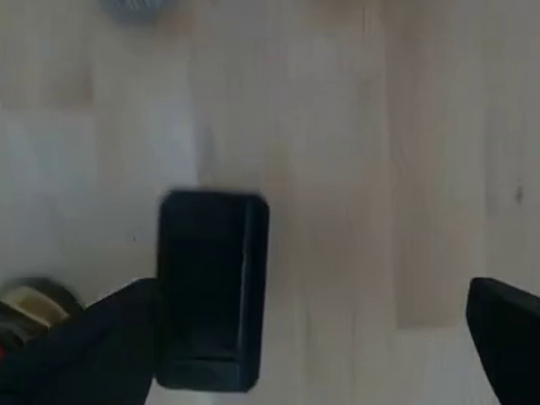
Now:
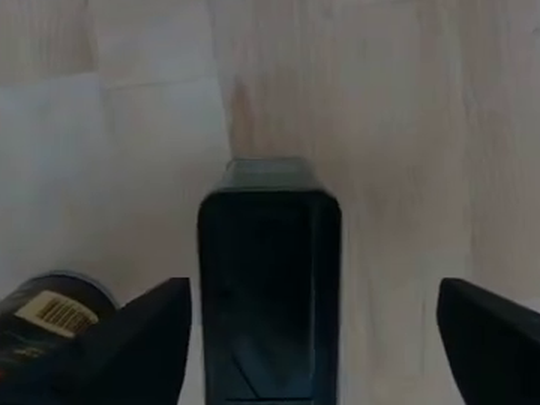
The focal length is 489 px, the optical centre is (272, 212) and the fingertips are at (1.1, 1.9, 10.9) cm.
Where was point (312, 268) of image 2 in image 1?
[243, 250]
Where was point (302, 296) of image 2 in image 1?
[234, 272]
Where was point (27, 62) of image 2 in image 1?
[37, 95]
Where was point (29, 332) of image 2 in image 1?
[11, 314]
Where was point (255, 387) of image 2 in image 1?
[193, 348]
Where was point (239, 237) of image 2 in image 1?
[188, 223]
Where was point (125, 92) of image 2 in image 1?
[114, 127]
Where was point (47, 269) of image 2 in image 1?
[29, 271]
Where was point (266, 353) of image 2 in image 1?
[204, 320]
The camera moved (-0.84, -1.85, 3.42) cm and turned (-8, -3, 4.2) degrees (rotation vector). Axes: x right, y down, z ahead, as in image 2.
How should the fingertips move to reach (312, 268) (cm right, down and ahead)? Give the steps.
Match in image 1: (243, 250)
Lens distortion: small
Corrected for the turn = (243, 250) rotated by (8, 3, -4.2) degrees = (269, 183)
Parallax in y = 183 - 268 = -85 px
Pixels from centre = 183 - 212 = -29 px
Depth = (focal length * move down - pixels from centre * move ahead) / parallax = (489 * (-1.85) - (-29) * 3.42) / (-85) = (-904.65 - (-99.18)) / (-85) = -805.47 / (-85) = 9.5 cm
Right of the camera = (x - centre x) * depth / focal length = (312 - 272) * 9.5 / 489 = 0.8 cm
Down from the camera = (y - centre y) * depth / focal length = (268 - 212) * 9.5 / 489 = 1.1 cm
Offset = (right, down, depth) - fingertips = (0.8, 1.1, 9.5) - (1.1, 1.9, 10.9) = (-0.3, -0.8, -1.4) cm
Between the fingers? maybe
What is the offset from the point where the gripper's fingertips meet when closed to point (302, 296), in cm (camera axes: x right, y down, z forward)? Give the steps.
Match in image 1: (234, 272)
Lens distortion: small
Corrected for the turn = (234, 272) rotated by (8, 3, -4.2) degrees = (262, 205)
Parallax in y = 205 - 296 = -91 px
Pixels from centre = 205 - 212 = -7 px
Depth = (focal length * move down - pixels from centre * move ahead) / parallax = (489 * (-1.85) - (-7) * 3.42) / (-91) = (-904.65 - (-23.94)) / (-91) = -880.71 / (-91) = 9.7 cm
Right of the camera = (x - centre x) * depth / focal length = (302 - 272) * 9.7 / 489 = 0.6 cm
Down from the camera = (y - centre y) * depth / focal length = (296 - 212) * 9.7 / 489 = 1.7 cm
Offset = (right, down, depth) - fingertips = (0.6, 1.7, 9.7) - (1.1, 1.9, 10.9) = (-0.5, -0.2, -1.2) cm
Between the fingers? yes
